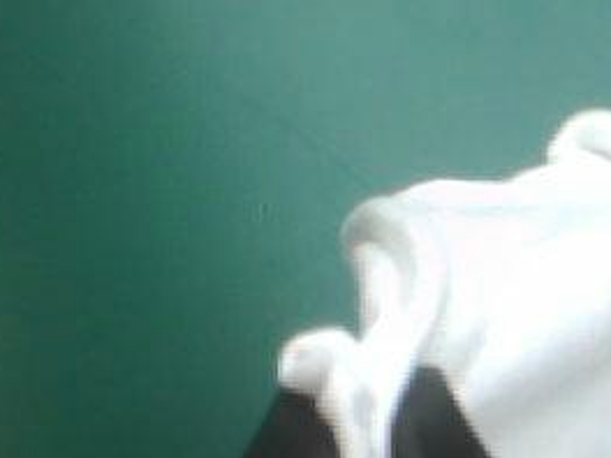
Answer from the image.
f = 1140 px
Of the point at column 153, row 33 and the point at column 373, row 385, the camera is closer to the point at column 373, row 385.
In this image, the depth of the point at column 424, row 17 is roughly 50.2 centimeters.
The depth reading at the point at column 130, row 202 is 48.0 centimeters.
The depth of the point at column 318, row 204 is 46.8 centimeters.
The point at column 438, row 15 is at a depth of 50.2 centimeters.
